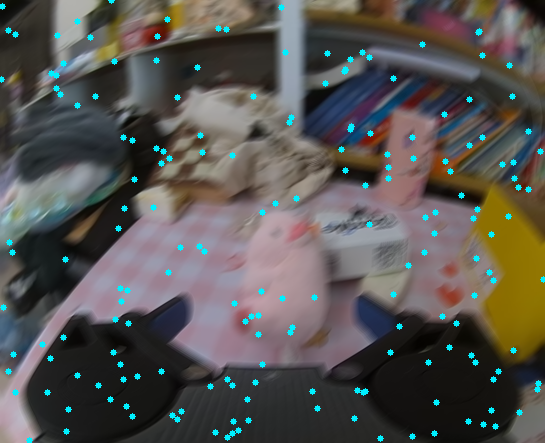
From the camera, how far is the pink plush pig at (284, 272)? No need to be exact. approximately 7 inches
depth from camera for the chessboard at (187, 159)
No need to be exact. approximately 16 inches
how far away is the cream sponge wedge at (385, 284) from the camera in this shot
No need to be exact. approximately 9 inches
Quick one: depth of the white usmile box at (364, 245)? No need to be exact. approximately 9 inches
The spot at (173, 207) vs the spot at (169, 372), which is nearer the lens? the spot at (169, 372)
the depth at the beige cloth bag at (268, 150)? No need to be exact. approximately 15 inches
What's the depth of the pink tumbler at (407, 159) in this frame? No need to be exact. approximately 14 inches
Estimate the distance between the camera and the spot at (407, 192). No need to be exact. approximately 15 inches
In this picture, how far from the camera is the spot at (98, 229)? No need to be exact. approximately 13 inches
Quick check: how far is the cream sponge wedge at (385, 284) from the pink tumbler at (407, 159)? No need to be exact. approximately 9 inches
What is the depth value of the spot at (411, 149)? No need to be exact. approximately 13 inches
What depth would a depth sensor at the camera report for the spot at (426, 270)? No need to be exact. approximately 11 inches
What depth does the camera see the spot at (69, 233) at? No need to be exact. approximately 13 inches
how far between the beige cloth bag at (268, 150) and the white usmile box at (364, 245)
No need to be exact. approximately 9 inches
